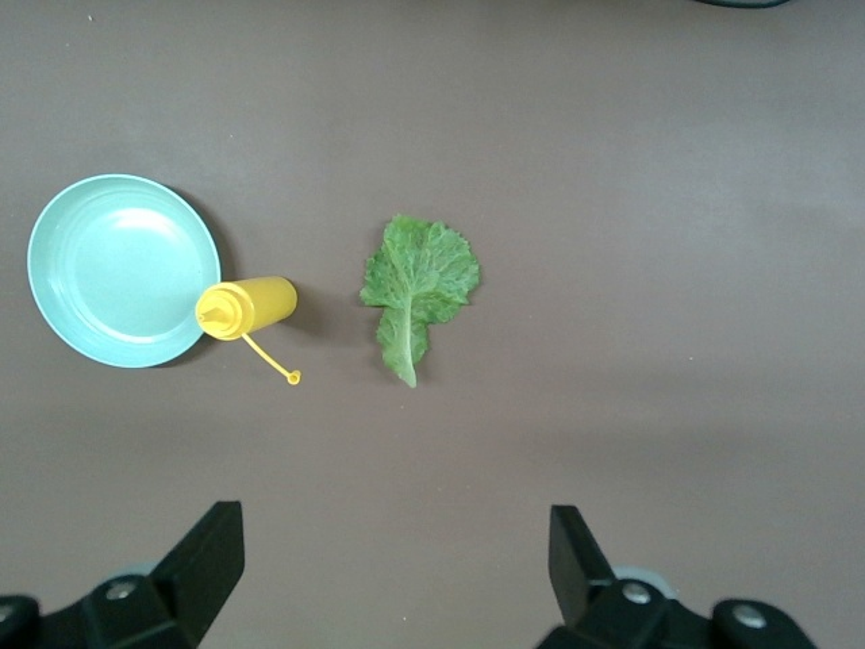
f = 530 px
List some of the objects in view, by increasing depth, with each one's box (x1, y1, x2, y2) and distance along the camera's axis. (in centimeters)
yellow squeeze bottle: [196, 276, 301, 385]; 41.0 cm
green lettuce leaf: [360, 215, 480, 387]; 53.6 cm
turquoise plate: [28, 174, 220, 368]; 54.9 cm

